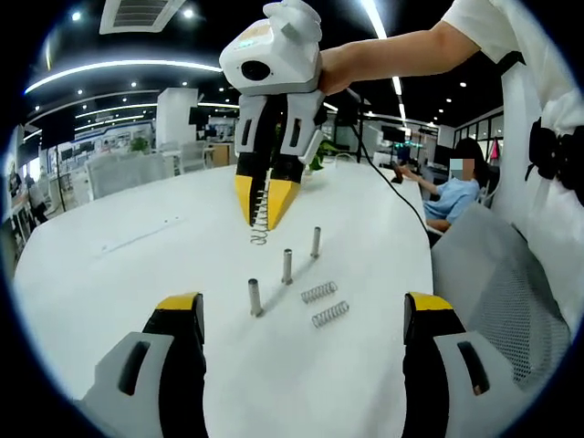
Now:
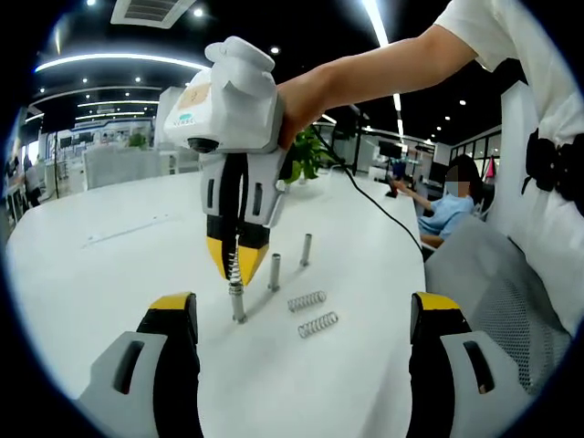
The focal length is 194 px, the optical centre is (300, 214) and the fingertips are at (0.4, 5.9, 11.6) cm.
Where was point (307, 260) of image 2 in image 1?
[318, 252]
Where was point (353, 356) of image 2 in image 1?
[364, 342]
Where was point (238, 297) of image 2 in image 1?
[255, 293]
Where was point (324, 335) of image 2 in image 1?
[337, 324]
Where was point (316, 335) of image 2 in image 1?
[329, 324]
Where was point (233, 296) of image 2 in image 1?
[250, 292]
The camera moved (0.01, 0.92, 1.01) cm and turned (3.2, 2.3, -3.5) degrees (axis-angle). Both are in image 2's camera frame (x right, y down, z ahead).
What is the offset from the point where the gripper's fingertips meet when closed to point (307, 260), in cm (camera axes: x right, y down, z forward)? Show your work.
In image 1: (318, 252)
Lens distortion: small
Without the rotation = (318, 252) rotated by (-3.2, -2.3, 3.5) degrees = (308, 264)
Disparity in y = 264 - 260 = 4 px, too small to triangulate
Depth ≈ 33.8 cm
Right of the camera ≈ 1.4 cm
Down from the camera ≈ 8.3 cm
Offset = (right, down, depth) - fingertips = (1.4, 8.3, 33.8) - (0.4, 5.9, 11.6) = (1.0, 2.4, 22.2) cm
Is that point where the fingertips would close? no
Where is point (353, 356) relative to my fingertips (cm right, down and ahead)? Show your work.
In image 1: (364, 342)
Lens distortion: too large to triangulate
Depth ≈ 16.7 cm
Right of the camera ≈ 6.0 cm
Down from the camera ≈ 15.9 cm
Offset = (right, down, depth) - fingertips = (6.0, 15.9, 16.7) - (0.4, 5.9, 11.6) = (5.6, 10.0, 5.1) cm
Is that point where the fingertips would close? no
